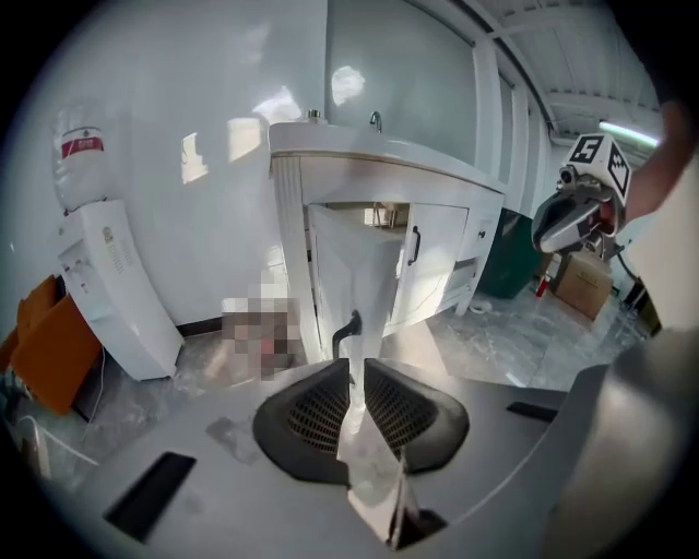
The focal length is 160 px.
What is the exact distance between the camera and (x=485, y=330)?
83.4cm

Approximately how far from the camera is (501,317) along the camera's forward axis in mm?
924

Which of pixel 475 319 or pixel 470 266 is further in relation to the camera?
pixel 475 319

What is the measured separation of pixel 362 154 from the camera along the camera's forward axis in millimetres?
277

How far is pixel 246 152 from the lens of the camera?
0.511 metres

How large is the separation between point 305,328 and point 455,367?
0.709 m

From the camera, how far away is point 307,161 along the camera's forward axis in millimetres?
267

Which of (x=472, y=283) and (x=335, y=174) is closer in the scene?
(x=335, y=174)

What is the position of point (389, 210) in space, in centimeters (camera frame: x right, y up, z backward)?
(9.4, 17.5, -39.6)

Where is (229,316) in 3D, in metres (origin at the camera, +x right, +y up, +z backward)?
(-0.686, -0.208, -0.788)

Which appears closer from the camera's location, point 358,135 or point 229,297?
point 358,135

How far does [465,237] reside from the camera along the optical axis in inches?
22.79

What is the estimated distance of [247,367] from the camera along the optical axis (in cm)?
64.8

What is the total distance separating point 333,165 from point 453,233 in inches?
18.95

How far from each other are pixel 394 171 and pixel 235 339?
1.036 meters

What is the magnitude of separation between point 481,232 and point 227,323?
4.556 ft

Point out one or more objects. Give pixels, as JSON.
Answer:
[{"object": "cabinet door", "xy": [356, 256]}]

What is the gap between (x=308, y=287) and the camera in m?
0.394
